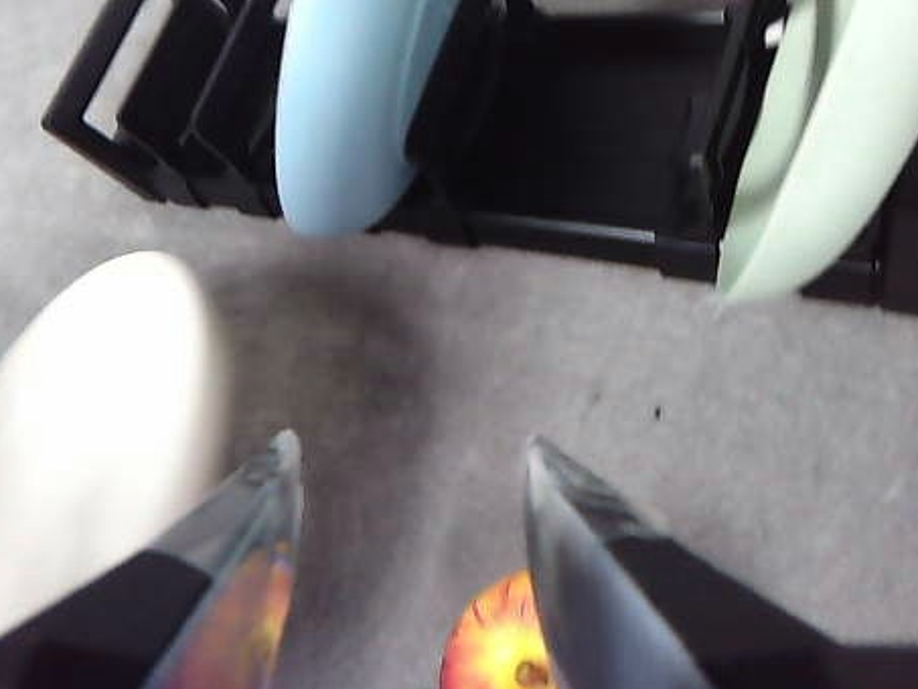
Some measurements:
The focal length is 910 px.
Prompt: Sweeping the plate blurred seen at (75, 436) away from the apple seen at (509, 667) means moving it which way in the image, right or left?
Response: Left

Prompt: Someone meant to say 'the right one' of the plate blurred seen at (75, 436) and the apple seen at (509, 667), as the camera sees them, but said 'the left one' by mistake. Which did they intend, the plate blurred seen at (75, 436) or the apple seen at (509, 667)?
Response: The apple

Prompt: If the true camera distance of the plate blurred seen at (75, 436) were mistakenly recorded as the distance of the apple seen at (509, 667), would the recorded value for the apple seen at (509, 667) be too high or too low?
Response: Too high

